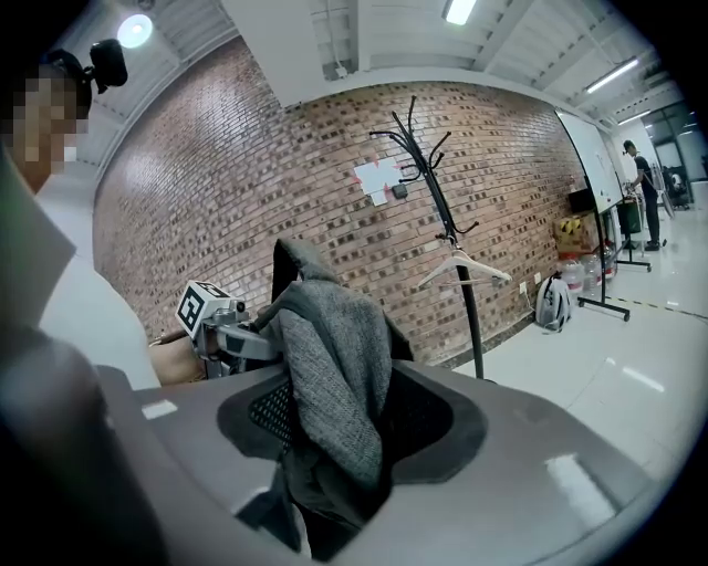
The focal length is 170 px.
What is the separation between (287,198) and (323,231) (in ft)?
1.21

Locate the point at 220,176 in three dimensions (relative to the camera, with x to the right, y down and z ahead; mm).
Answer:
(-1115, -879, 1036)

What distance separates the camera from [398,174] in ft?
3.36

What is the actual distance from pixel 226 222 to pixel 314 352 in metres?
1.50

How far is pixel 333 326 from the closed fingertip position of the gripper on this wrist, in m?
0.03

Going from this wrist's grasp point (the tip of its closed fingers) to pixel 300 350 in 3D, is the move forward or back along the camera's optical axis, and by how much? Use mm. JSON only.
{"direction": "back", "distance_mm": 25}

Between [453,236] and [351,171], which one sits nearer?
[453,236]

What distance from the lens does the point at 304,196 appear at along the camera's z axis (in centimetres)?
105.9

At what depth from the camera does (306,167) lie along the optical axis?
1.03m

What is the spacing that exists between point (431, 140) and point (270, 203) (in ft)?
4.27

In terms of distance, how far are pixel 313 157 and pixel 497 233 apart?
1507mm

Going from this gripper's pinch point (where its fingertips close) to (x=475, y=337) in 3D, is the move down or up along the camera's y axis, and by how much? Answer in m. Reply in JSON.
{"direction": "down", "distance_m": 0.249}

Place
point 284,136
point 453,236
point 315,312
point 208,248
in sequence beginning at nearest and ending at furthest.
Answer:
point 315,312
point 453,236
point 284,136
point 208,248

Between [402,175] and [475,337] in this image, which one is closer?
[475,337]

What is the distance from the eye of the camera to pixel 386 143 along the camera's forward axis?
3.272ft

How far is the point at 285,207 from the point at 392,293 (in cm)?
95.7

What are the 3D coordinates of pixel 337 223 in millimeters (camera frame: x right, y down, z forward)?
(-110, -386, 1080)

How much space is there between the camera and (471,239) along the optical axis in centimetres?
106.7

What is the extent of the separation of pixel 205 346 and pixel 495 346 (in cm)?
180.0

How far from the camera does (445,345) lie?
1.17 metres

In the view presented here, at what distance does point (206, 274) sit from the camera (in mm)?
1144

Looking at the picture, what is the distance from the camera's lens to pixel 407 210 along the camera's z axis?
1056 millimetres

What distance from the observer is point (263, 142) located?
1.00 metres

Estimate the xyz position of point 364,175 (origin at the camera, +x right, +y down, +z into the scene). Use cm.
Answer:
(6.9, -73.0, 103.3)

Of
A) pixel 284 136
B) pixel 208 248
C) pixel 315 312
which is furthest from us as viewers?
pixel 208 248

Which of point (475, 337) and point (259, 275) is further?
point (259, 275)

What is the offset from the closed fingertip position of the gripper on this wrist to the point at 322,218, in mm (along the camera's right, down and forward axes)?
(-208, -479, 970)
